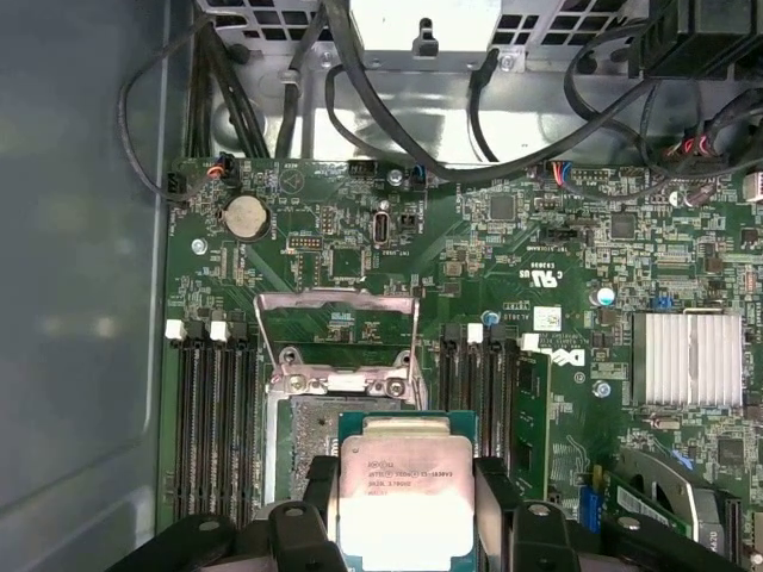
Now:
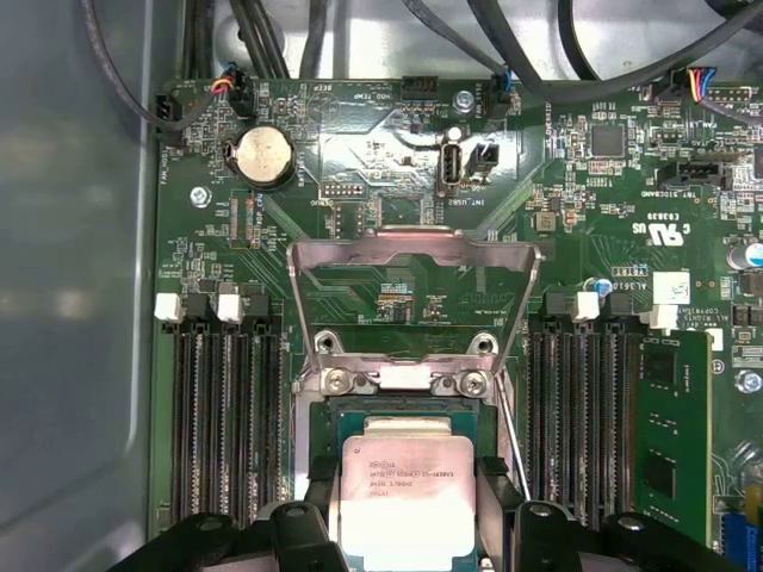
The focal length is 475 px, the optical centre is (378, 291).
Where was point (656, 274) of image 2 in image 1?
[536, 308]
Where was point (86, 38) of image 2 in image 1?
[120, 145]
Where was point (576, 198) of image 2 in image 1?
[477, 251]
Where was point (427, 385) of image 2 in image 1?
[362, 388]
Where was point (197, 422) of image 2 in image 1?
[194, 413]
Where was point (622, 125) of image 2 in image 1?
[514, 196]
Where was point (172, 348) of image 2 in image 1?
[177, 359]
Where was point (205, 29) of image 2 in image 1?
[205, 114]
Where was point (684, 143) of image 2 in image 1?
[560, 210]
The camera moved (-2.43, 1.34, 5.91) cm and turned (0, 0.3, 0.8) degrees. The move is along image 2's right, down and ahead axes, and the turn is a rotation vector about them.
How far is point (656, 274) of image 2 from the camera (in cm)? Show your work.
Match in image 1: (536, 308)
Lens distortion: small
Without the rotation = (536, 308) rotated by (0, -0.3, -0.8) degrees = (533, 306)
Parallax in x = 533 - 656 = -123 px
Pixels from centre = 533 - 378 = 155 px
Depth = (focal length * move right - pixels from centre * move ahead) / parallax = (475 * (-2.43) - 155 * 5.91) / (-123) = (-1154.25 - 916.05) / (-123) = -2070.3 / (-123) = 16.8 cm
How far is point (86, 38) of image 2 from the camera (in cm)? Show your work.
Match in image 1: (120, 145)
Lens distortion: small
Without the rotation = (120, 145) rotated by (0, -0.3, -0.8) degrees = (115, 148)
Parallax in y = 148 - 38 = 110 px
Pixels from centre = 148 - 291 = -143 px
Depth = (focal length * move down - pixels from centre * move ahead) / parallax = (475 * 1.34 - (-143) * 5.91) / 110 = (636.5 - (-845.13)) / 110 = 1481.63 / 110 = 13.5 cm
